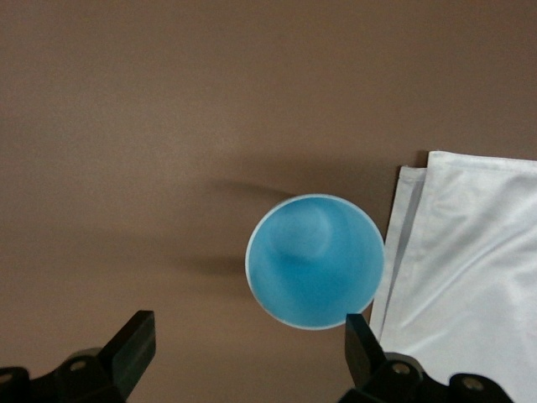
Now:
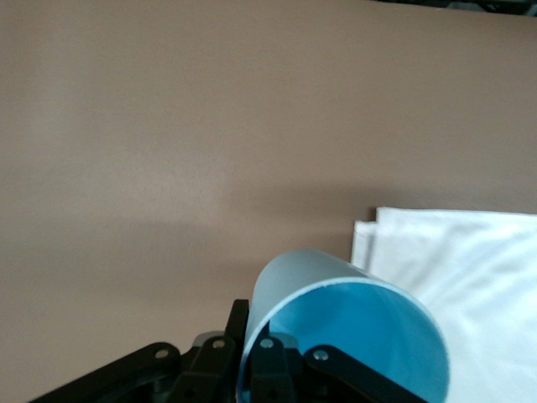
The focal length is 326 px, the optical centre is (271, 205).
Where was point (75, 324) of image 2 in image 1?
[65, 270]
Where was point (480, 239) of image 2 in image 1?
out of view
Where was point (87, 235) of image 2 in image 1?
[78, 165]
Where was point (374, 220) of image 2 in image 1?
[425, 166]
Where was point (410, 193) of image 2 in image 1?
[469, 136]
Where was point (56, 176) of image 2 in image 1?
[38, 89]
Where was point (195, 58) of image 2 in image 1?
out of view
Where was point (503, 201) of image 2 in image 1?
out of view
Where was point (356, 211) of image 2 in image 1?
[403, 156]
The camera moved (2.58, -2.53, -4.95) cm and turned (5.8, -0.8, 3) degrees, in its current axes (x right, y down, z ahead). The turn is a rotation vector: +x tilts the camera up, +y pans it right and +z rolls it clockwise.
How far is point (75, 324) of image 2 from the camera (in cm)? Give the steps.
Same point in image 1: (65, 270)
Lens distortion: small
With the camera's turn undone = (65, 270) rotated by (-5.8, 0.8, -3) degrees = (70, 315)
Disparity in y = 315 − 324 = -9 px, too small to triangulate
Estimated depth ≈ 30.0 cm
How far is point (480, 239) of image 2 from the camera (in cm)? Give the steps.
Same point in image 1: out of view, so can't triangulate
Estimated depth ≈ 30.6 cm
